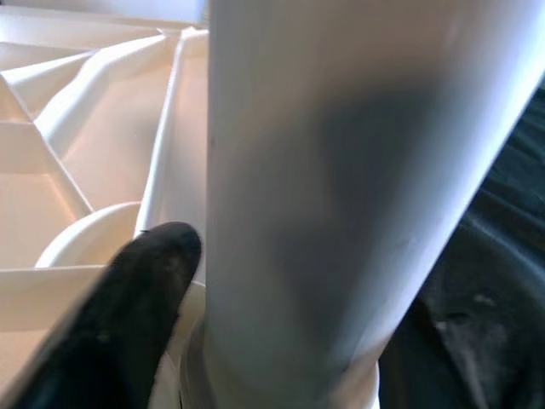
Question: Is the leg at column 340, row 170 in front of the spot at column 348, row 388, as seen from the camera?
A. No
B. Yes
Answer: B. Yes

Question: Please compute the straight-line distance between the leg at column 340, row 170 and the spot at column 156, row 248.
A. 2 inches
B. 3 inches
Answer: A. 2 inches

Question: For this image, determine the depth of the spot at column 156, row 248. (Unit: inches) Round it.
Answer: 3 inches

